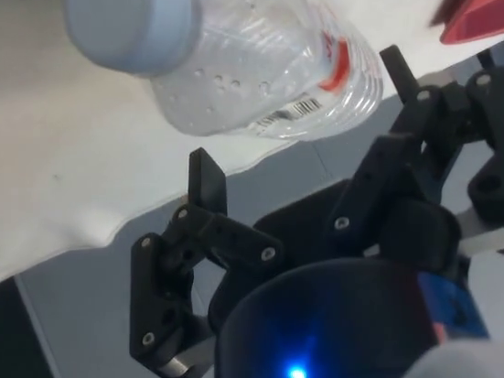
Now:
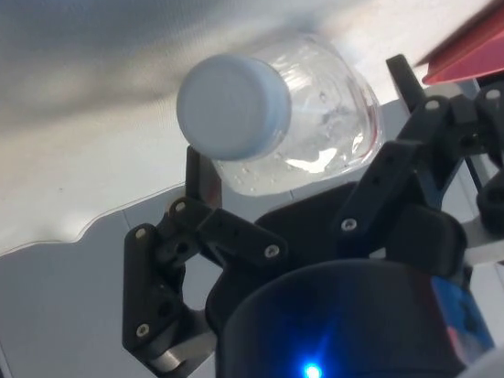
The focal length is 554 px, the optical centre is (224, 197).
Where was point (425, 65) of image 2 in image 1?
[441, 22]
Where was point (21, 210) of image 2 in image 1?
[25, 207]
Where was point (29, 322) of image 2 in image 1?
[80, 335]
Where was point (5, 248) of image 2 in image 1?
[35, 255]
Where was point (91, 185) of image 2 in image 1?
[93, 177]
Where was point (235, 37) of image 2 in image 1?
out of view
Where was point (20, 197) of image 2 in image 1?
[13, 188]
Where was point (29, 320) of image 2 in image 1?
[80, 333]
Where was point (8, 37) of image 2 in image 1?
out of view
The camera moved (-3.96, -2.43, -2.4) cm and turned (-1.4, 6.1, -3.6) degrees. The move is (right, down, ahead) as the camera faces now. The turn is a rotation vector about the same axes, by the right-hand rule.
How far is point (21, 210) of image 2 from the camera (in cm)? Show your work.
Same point in image 1: (25, 207)
Lens distortion: small
Without the rotation = (25, 207) rotated by (1.4, -6.1, 3.6) degrees = (-44, 179)
Disparity in x = -44 − 21 = -65 px
Pixels from centre = -44 − 224 = -268 px
Depth = (focal length × move right − pixels from centre × move ahead) ÷ disparity = (554 × (-3.96) − (-268) × (-2.4)) ÷ (-65) = (-2193.84 − 643.2) ÷ (-65) = -2837.04 ÷ (-65) = 43.6 cm
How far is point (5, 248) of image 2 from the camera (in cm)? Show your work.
Same point in image 1: (35, 255)
Lens distortion: small
Without the rotation = (35, 255) rotated by (1.4, -6.1, 3.6) degrees = (-36, 229)
Disparity in x = -36 − 5 = -41 px
Pixels from centre = -36 − 224 = -260 px
Depth = (focal length × move right − pixels from centre × move ahead) ÷ disparity = (554 × (-3.96) − (-260) × (-2.4)) ÷ (-41) = (-2193.84 − 624) ÷ (-41) = -2817.84 ÷ (-41) = 68.7 cm
